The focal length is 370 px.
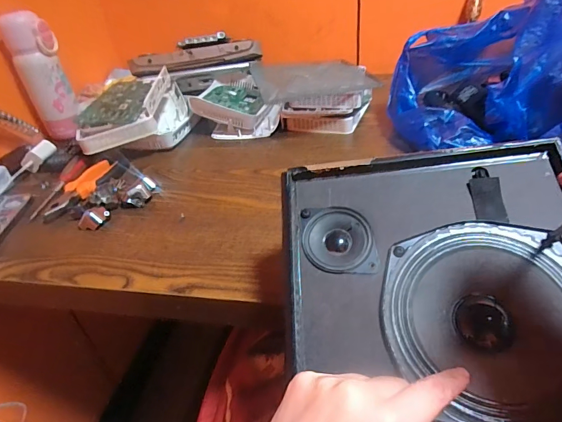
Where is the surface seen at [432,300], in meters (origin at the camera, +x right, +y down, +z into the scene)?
(0.101, 0.060, 0.251)

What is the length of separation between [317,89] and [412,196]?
355mm

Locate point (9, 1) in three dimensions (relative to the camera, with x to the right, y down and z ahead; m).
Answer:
(-0.447, -0.345, 0.615)

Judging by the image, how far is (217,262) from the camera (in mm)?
395

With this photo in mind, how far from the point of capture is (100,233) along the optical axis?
1.472 feet

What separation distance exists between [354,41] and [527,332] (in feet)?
2.285

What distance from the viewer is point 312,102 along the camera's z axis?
0.586m

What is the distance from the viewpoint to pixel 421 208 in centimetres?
27.6

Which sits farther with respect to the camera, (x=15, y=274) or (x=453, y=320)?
(x=15, y=274)

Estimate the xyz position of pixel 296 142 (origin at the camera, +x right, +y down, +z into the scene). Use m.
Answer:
(0.025, -0.108, 0.597)

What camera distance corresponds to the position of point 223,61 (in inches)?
28.58

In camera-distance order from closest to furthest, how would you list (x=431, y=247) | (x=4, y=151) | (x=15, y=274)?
(x=431, y=247) < (x=15, y=274) < (x=4, y=151)

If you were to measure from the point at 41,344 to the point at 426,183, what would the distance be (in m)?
0.762

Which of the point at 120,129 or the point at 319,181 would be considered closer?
the point at 319,181

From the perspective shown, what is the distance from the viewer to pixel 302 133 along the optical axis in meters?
0.628

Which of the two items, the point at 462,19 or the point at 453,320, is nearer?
the point at 453,320

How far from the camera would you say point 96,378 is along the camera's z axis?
2.902 feet

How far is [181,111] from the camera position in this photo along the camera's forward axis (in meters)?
0.651

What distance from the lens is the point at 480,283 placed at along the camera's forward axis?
0.830 feet

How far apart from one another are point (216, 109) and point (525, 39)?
1.406ft

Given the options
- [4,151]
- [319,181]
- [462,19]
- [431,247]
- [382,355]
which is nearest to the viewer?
[382,355]

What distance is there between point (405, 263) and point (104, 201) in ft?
1.260

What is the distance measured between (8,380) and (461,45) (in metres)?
0.923
